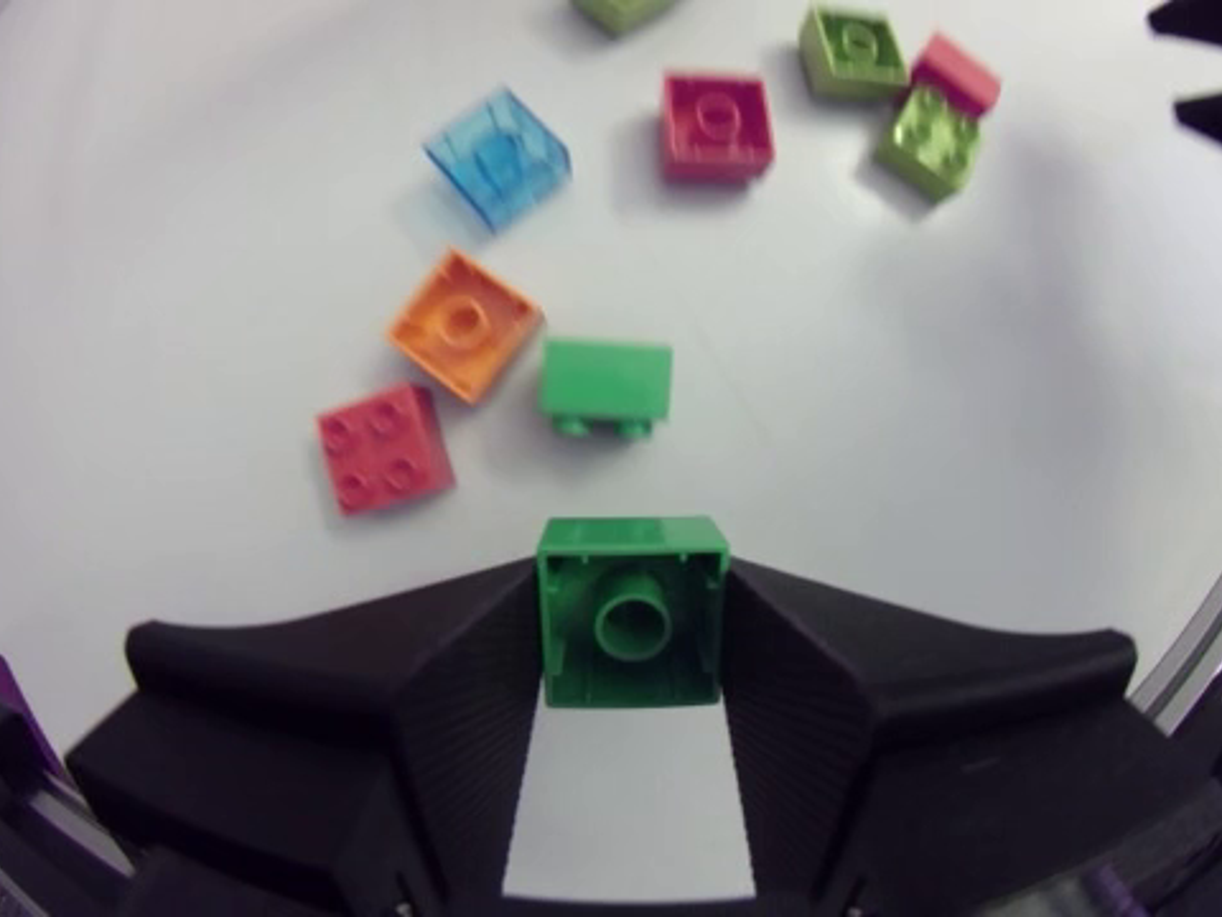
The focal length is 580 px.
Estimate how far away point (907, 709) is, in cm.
3.6
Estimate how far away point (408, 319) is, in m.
0.149
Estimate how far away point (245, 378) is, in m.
0.166
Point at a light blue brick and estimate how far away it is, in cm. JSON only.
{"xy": [497, 154], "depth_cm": 15.2}
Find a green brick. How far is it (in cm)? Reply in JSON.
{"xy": [849, 47], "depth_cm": 16.1}
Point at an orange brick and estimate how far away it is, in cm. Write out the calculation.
Location: (464, 322)
Edges: (427, 371), (498, 282)
Size in the image = sqrt((498 - 427)^2 + (371 - 282)^2) = 114 px
True size: about 3.1 cm
Depth = focal length * true size / size in the image = 580 * 3.1 / 114 = 15.8 cm
